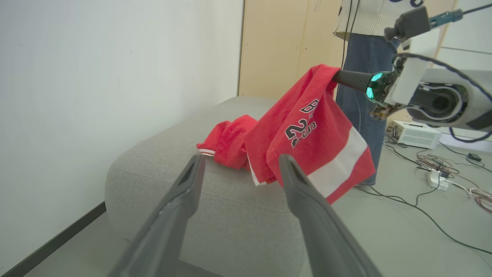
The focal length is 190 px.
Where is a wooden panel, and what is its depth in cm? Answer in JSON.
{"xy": [277, 46], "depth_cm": 154.7}
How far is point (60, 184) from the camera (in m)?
0.557
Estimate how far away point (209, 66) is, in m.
1.251
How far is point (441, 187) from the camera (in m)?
1.005
